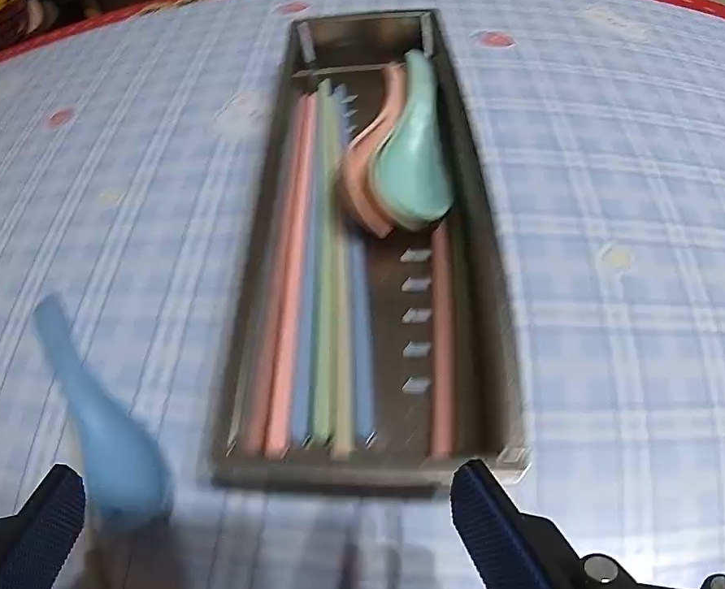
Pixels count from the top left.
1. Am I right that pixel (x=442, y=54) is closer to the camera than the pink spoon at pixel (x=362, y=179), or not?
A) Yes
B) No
B
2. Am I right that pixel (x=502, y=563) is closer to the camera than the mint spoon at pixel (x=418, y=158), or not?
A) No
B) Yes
B
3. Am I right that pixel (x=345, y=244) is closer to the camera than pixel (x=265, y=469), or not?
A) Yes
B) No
B
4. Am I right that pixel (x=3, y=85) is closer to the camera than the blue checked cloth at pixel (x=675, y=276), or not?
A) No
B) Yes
A
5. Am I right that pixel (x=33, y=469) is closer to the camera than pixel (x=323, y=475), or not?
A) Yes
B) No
B
